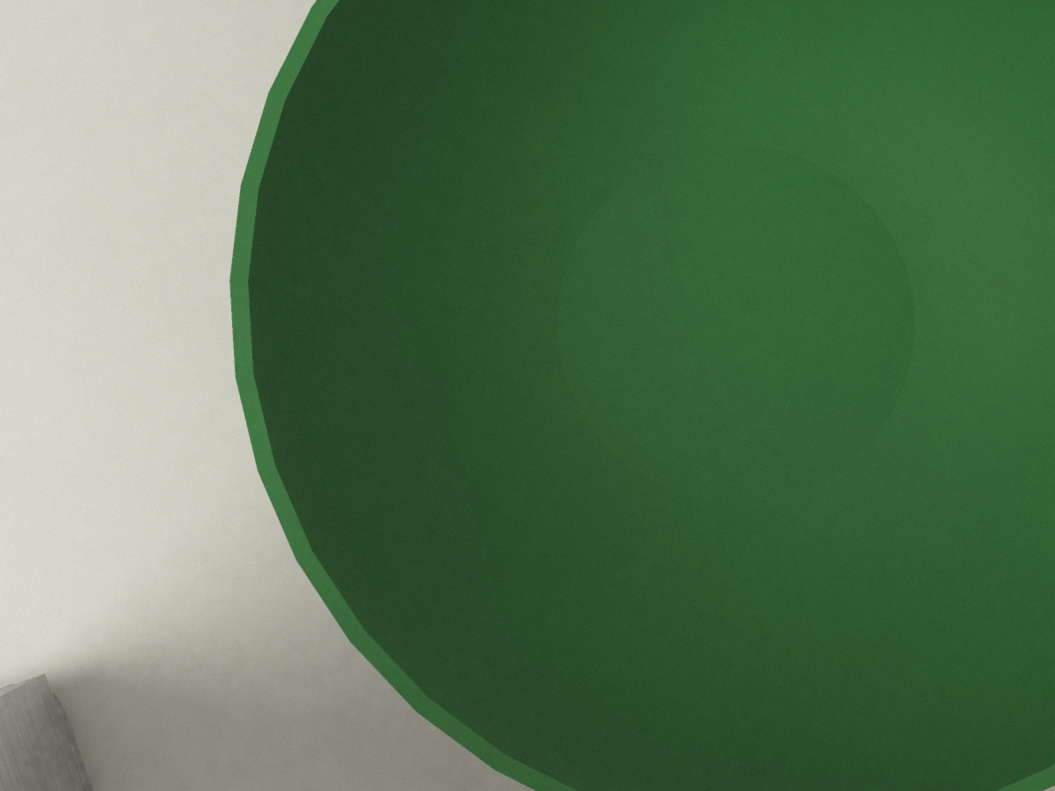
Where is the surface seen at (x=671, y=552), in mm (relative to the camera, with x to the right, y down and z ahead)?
(29, 31, 315)

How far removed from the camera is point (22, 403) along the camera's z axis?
0.324 m

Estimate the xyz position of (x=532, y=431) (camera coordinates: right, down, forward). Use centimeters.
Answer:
(0.1, 0.7, 31.6)

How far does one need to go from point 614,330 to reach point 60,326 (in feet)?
0.375

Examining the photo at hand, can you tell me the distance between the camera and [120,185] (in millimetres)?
325

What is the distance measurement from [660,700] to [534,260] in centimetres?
9.1

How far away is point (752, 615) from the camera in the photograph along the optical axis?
30.8 centimetres

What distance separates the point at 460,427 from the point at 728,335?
0.058m

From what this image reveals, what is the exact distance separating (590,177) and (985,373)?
89 millimetres

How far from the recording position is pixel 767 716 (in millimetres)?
290

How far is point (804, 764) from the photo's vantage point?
0.278 metres

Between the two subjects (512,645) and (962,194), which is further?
(962,194)

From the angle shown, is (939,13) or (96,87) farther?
(96,87)

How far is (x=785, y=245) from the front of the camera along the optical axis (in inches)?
12.57

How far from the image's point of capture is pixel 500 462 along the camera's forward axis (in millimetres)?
311

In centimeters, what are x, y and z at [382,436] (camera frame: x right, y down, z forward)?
(-2.7, 0.8, 29.5)

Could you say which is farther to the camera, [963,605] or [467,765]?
[467,765]

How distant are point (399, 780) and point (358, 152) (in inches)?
5.02

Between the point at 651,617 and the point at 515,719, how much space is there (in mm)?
46

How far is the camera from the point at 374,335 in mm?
297

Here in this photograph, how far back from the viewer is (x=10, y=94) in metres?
0.325
